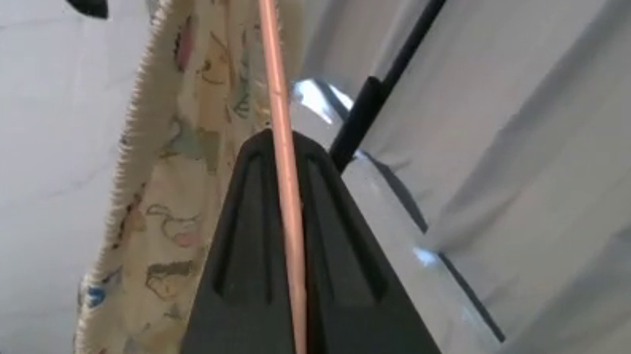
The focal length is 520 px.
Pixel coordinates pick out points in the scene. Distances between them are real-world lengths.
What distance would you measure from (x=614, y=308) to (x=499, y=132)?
51.7 centimetres

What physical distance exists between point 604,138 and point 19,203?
1470mm

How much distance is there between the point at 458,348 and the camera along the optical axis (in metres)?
1.52

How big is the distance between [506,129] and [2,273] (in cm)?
136.3

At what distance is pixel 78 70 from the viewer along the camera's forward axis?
5.669ft

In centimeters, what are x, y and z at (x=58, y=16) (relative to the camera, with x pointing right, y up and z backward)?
(-103.5, 64.9, -192.4)

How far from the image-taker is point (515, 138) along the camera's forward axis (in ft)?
5.01

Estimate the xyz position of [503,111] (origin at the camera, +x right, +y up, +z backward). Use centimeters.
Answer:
(52.6, 18.7, -155.5)

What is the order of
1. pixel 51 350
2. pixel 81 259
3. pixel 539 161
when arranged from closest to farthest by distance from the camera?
pixel 51 350, pixel 81 259, pixel 539 161

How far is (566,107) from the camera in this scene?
1.42 m

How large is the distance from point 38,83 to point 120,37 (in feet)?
1.58

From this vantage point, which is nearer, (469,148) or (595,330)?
(595,330)

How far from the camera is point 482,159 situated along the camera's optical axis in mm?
1591

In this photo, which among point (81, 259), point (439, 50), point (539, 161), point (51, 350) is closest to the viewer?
point (51, 350)

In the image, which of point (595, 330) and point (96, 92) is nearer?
point (595, 330)

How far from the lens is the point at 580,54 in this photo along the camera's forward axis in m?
1.36

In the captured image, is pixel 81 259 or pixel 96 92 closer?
pixel 81 259

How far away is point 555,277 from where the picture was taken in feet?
4.84

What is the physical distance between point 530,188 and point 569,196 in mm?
115

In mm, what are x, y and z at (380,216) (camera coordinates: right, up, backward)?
(216, -136, -1833)

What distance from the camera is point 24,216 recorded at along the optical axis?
121.7 cm

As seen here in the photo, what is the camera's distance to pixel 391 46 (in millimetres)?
1842

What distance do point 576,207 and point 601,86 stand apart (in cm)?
30.8
